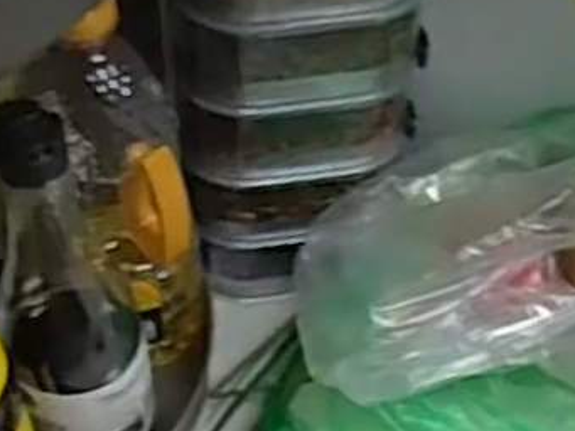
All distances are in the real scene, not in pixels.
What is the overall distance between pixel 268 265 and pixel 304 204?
0.058 m

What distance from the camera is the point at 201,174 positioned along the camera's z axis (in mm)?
672

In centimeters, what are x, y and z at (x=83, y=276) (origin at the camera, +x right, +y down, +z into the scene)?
(-9.7, 2.9, 54.3)

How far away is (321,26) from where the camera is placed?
59.9 cm

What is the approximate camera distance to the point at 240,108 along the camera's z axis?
25.16 inches

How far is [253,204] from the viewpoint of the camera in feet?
2.293

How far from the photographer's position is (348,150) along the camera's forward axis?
68.2 cm

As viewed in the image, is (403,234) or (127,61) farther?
(403,234)

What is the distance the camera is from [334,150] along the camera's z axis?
26.85 inches

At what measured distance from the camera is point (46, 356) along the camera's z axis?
552 mm

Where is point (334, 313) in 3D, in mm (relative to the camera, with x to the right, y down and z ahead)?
(26, 55, 643)

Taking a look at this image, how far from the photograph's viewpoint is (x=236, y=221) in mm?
712

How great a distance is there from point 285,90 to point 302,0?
0.062 meters

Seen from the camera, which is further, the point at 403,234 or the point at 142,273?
the point at 403,234

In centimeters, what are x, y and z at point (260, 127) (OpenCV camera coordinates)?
(-1.5, -5.0, 66.0)

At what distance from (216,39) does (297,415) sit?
0.216 meters

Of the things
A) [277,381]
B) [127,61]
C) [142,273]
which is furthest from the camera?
[277,381]

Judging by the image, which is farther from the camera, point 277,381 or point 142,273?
point 277,381

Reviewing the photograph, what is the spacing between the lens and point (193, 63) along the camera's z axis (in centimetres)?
61.6

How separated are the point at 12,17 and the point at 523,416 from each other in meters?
0.418

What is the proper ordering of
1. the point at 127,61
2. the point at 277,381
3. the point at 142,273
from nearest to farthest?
the point at 127,61 < the point at 142,273 < the point at 277,381

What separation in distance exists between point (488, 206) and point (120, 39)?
26.1cm

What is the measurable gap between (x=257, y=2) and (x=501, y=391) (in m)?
0.277
